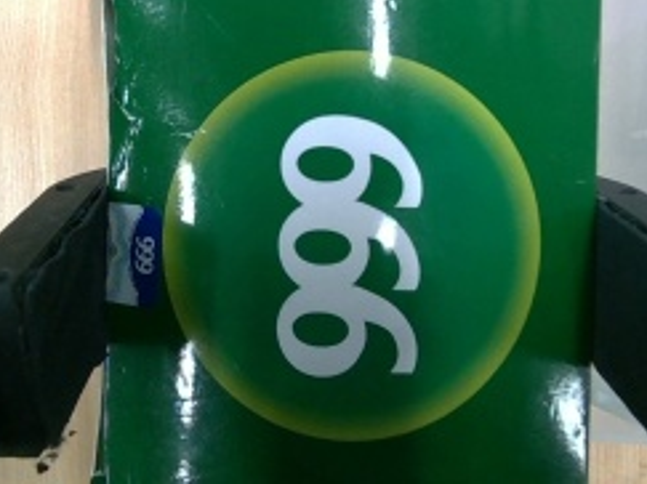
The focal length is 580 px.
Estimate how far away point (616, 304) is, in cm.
8.0
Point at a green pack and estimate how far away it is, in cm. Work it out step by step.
Position in the image: (352, 94)
Edges: (113, 214), (592, 214)
Size in pixels = 592 − 113 = 479 px
True size ≈ 6.9 cm
Depth = focal length × true size / size in pixels = 580 × 6.9 / 479 = 8.4 cm
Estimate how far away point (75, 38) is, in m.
0.25
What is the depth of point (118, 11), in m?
0.08
